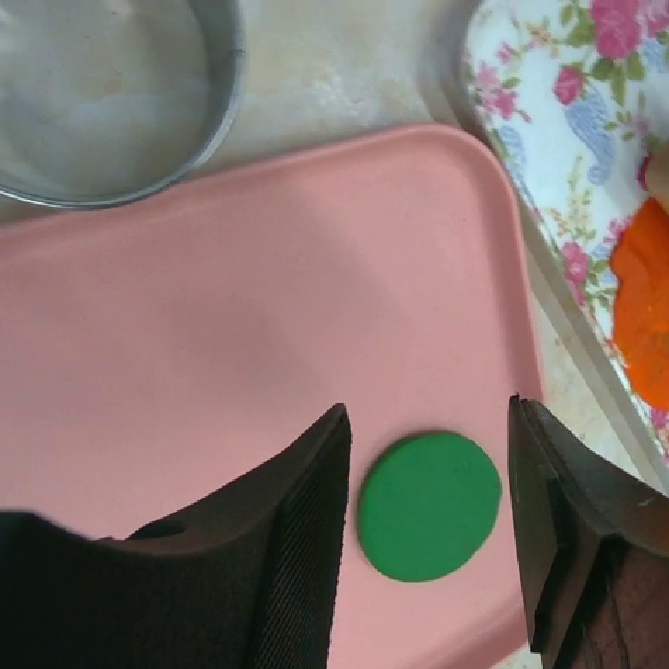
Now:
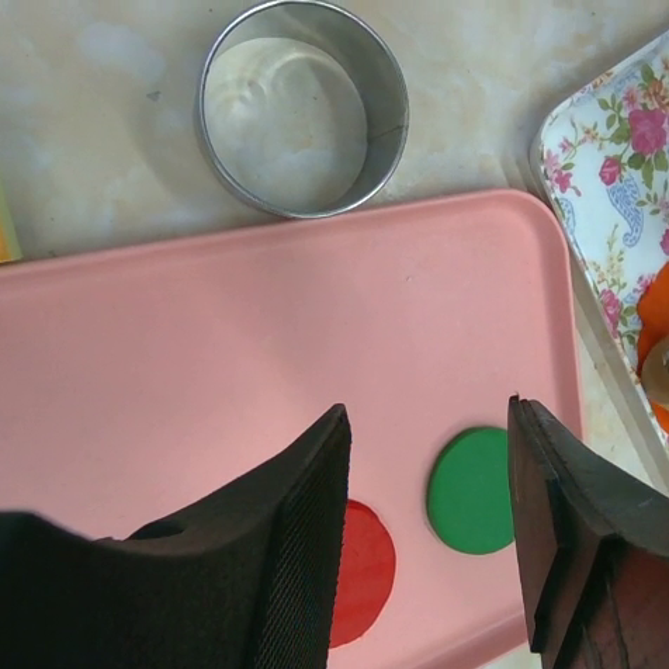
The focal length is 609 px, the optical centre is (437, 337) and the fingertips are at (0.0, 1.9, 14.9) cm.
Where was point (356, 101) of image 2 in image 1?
[183, 14]
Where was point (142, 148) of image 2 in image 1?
out of view
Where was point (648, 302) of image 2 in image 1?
[623, 253]
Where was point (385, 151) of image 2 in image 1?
[225, 86]
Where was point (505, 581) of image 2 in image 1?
[460, 606]
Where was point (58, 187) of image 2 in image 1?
out of view
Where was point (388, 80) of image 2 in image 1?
out of view
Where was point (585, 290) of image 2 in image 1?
[540, 247]
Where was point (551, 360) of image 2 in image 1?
[504, 342]
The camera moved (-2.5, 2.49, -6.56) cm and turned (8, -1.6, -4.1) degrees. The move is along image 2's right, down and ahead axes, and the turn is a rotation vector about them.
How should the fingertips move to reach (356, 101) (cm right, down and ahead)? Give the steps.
Same point in image 1: (183, 14)
Lens distortion: small
With the camera's turn undone = (183, 14) rotated by (-8, 1.6, 4.1) degrees = (237, 104)
Disparity in x = 237 - 356 = -119 px
Pixels from centre = 237 - 437 = -200 px
Depth = (focal length * move right - pixels from centre * move ahead) / disparity = (609 * (-2.5) - (-200) * (-6.56)) / (-119) = (-1522.5 - 1312) / (-119) = -2834.5 / (-119) = 23.8 cm
Right of the camera = (x - centre x) * depth / focal length = (356 - 437) * 23.8 / 609 = -3.2 cm
Down from the camera = (y - centre y) * depth / focal length = (101 - 337) * 23.8 / 609 = -9.2 cm
Offset = (right, down, depth) - fingertips = (-3.2, -9.2, 23.8) - (0.0, 1.9, 14.9) = (-3.2, -11.1, 8.9) cm
Is that point where the fingertips would close? no
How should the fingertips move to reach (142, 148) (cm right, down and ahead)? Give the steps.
Same point in image 1: out of view, so can't triangulate
Estimated depth ~ 20.8 cm
Right of the camera = (x - centre x) * depth / focal length = (142 - 437) * 20.8 / 609 = -10.1 cm
Down from the camera = (y - centre y) * depth / focal length = (148 - 337) * 20.8 / 609 = -6.5 cm
Offset = (right, down, depth) - fingertips = (-10.1, -6.5, 20.8) - (0.0, 1.9, 14.9) = (-10.1, -8.4, 5.9) cm
Is that point where the fingertips would close? no
